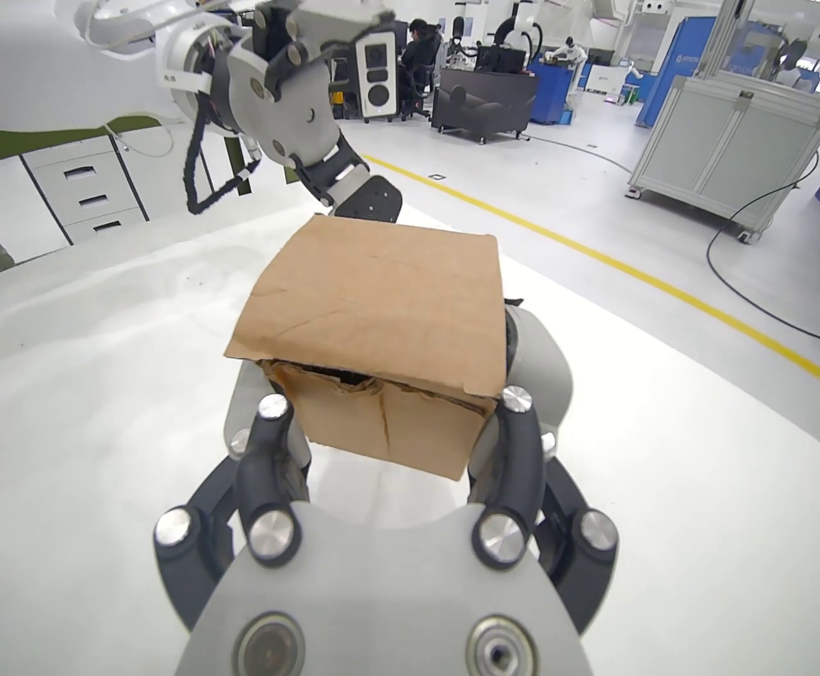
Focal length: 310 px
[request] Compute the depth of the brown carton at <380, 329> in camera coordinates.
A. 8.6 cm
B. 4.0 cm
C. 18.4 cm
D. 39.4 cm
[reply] A
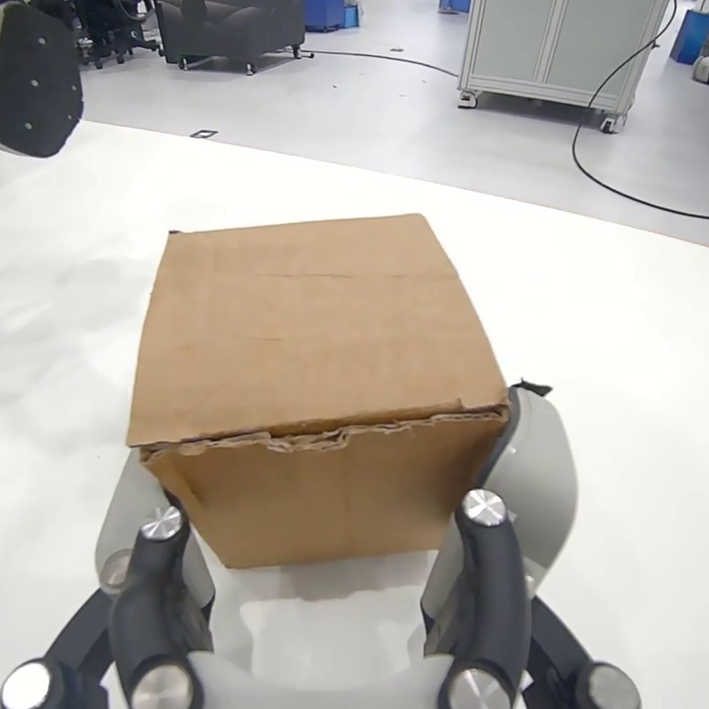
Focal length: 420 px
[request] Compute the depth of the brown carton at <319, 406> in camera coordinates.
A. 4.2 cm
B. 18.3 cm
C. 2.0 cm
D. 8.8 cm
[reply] D
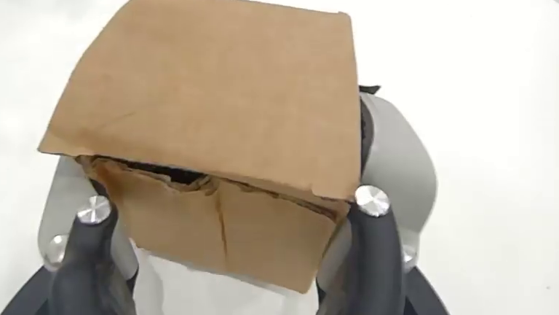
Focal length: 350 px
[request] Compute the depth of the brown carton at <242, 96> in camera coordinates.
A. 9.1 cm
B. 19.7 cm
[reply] A
